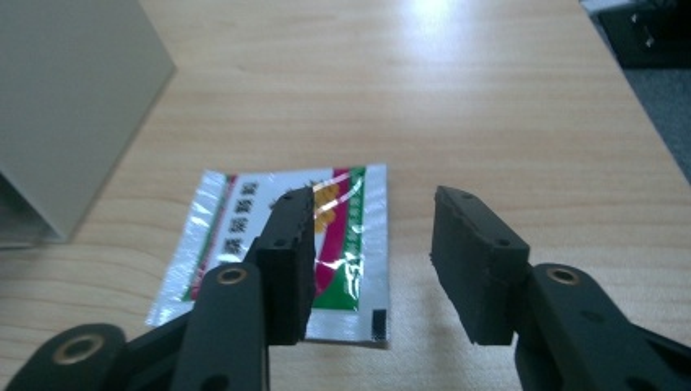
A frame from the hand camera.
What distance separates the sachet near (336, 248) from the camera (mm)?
roughly 133 mm

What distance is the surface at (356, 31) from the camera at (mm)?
roughly 226 mm

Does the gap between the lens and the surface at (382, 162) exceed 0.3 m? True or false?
false

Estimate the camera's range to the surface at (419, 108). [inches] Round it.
roughly 7 in

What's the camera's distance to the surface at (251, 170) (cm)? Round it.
roughly 17 cm

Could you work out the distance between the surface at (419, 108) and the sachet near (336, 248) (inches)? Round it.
roughly 4 in

